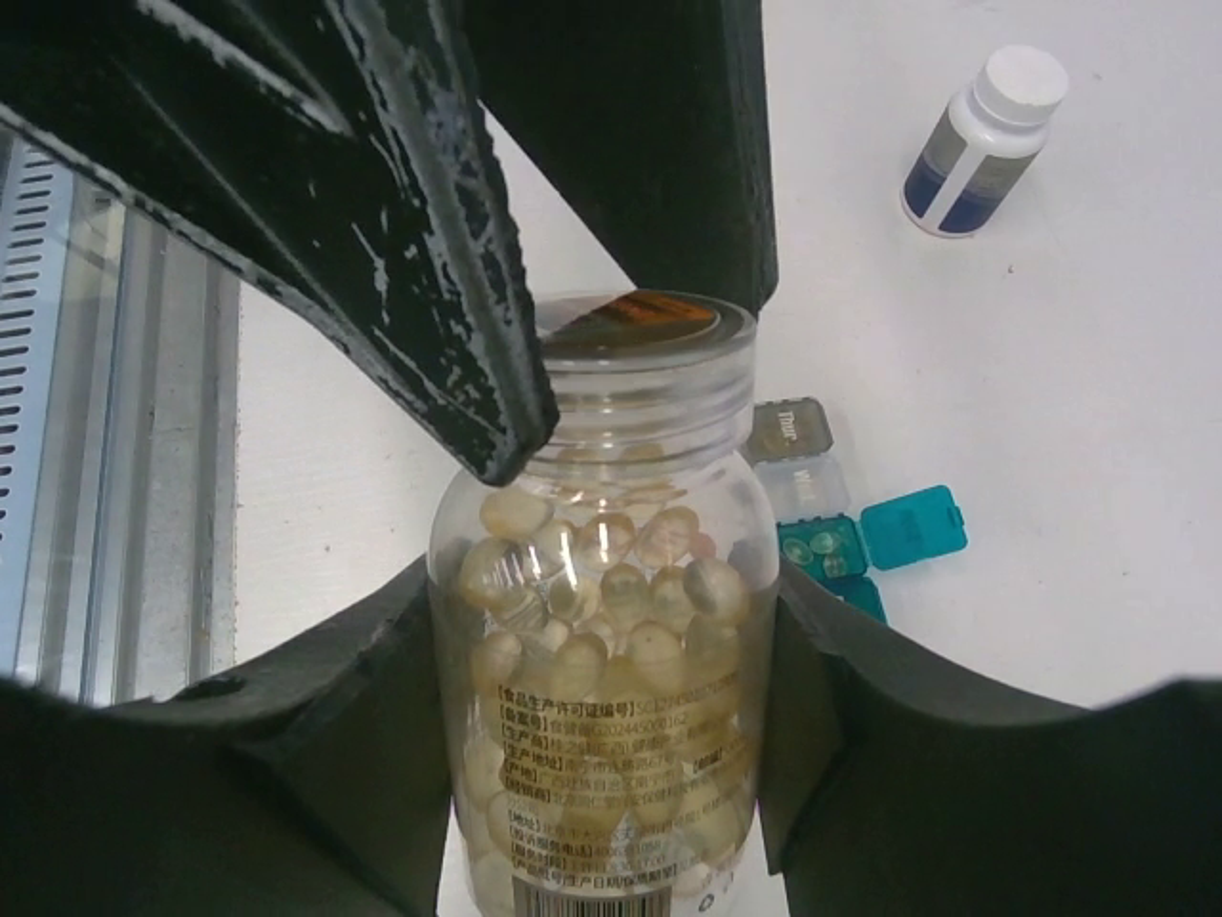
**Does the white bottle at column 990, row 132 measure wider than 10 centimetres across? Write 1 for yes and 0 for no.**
0

